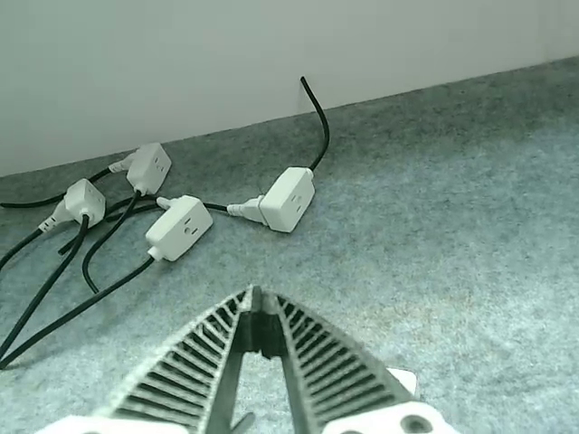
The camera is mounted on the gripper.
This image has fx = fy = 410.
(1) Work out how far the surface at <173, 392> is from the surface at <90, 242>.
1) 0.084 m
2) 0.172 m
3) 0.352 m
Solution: 3
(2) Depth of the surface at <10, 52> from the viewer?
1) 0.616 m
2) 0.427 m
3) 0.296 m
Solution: 2
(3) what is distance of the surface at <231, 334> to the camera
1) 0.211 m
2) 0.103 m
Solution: 2
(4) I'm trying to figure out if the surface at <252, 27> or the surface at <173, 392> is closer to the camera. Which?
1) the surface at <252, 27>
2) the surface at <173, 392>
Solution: 2
